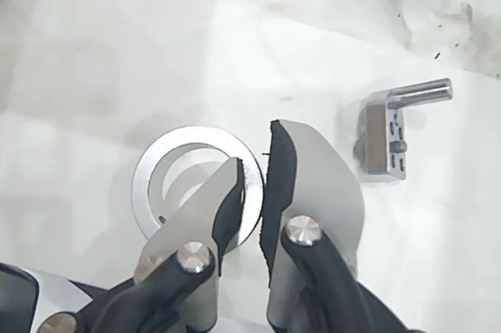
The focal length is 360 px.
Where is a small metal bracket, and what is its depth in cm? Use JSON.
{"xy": [392, 129], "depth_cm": 16.2}
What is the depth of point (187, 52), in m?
0.189
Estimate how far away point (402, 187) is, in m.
0.175
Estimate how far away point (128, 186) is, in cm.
17.6
